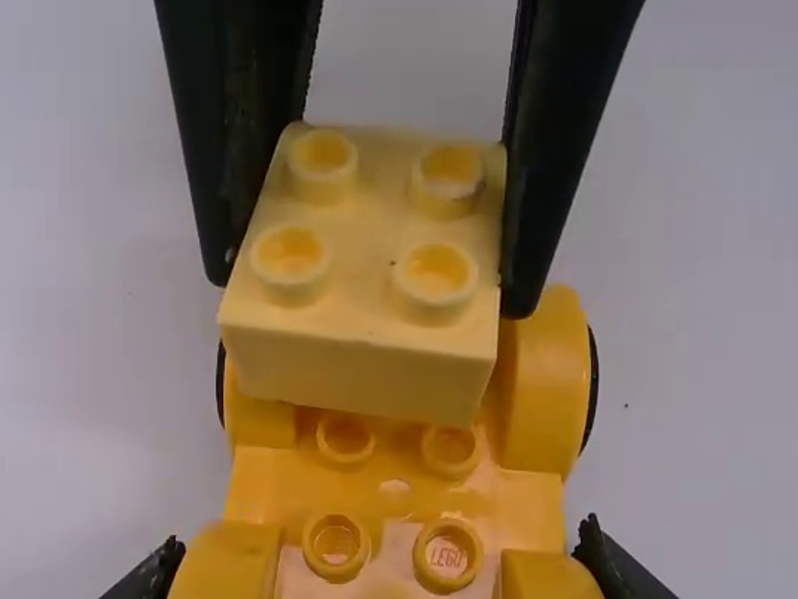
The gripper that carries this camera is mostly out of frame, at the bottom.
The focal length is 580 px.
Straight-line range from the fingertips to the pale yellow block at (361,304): 4.9 cm.
